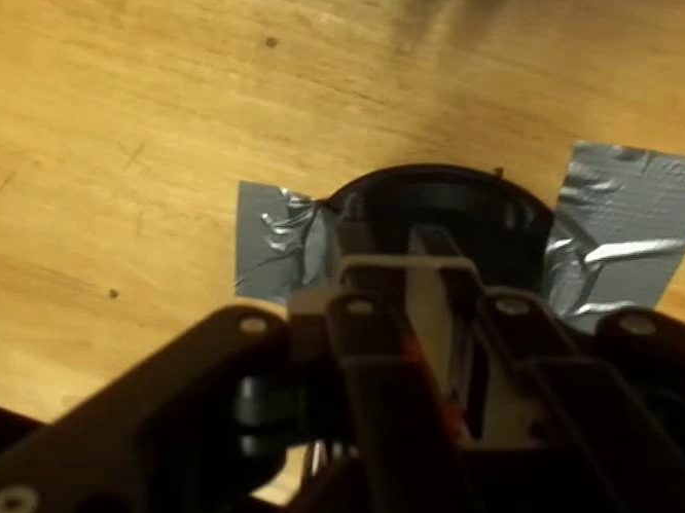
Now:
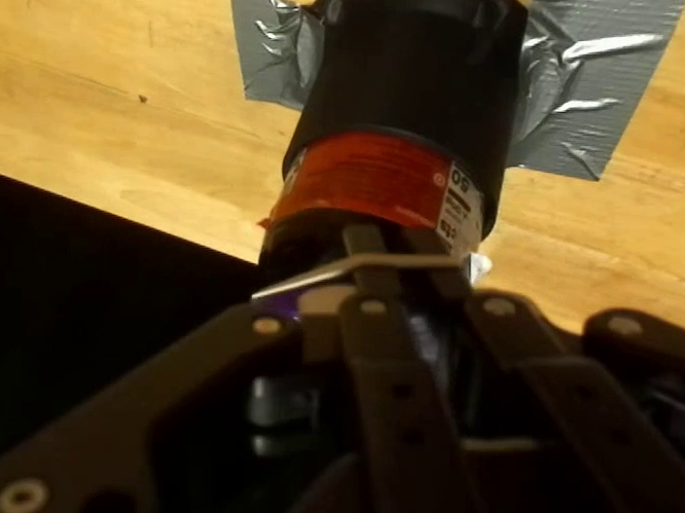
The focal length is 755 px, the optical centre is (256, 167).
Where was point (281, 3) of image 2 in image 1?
[294, 197]
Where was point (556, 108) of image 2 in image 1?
[574, 311]
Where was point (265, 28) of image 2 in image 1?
[272, 222]
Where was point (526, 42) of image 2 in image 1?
[550, 244]
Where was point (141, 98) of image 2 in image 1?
[112, 292]
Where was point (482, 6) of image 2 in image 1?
[511, 208]
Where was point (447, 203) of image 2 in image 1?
hidden
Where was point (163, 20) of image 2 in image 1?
[155, 210]
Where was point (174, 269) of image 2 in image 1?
hidden
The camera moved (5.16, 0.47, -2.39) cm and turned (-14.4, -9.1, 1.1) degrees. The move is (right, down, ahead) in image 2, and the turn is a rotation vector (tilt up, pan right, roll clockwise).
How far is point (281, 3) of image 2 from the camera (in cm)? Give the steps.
Same point in image 1: (294, 197)
Lens distortion: small
With the camera's turn undone = (294, 197) rotated by (14.4, 9.1, -1.1) degrees = (418, 1)
Disparity in x = 418 − 281 = 137 px
Pixels from centre = 418 − 256 = 162 px
Depth = (focal length × move right − pixels from centre × move ahead) ÷ disparity = (755 × 5.16 − 162 × (-2.39)) ÷ 137 = (3895.8 − (-387.18)) ÷ 137 = 4282.98 ÷ 137 = 31.3 cm
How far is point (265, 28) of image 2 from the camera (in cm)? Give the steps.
Same point in image 1: (272, 222)
Lens distortion: small
With the camera's turn undone = (272, 222) rotated by (14.4, 9.1, -1.1) degrees = (394, 28)
Disparity in x = 394 − 265 = 129 px
Pixels from centre = 394 − 256 = 138 px
Depth = (focal length × move right − pixels from centre × move ahead) ÷ disparity = (755 × 5.16 − 138 × (-2.39)) ÷ 129 = (3895.8 − (-329.82)) ÷ 129 = 4225.62 ÷ 129 = 32.8 cm
